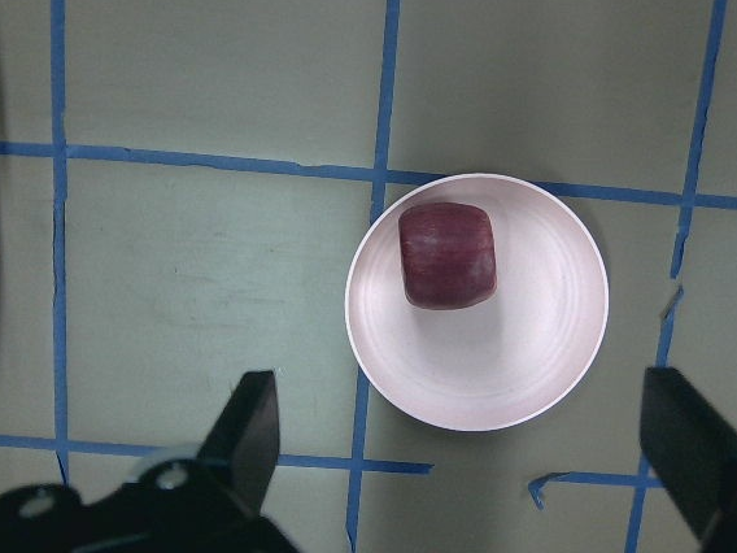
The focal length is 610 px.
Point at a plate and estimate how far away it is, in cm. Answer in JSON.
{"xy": [488, 365], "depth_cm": 47.6}
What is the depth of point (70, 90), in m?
0.44
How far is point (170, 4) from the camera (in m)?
0.43
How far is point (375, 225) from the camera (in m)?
0.43
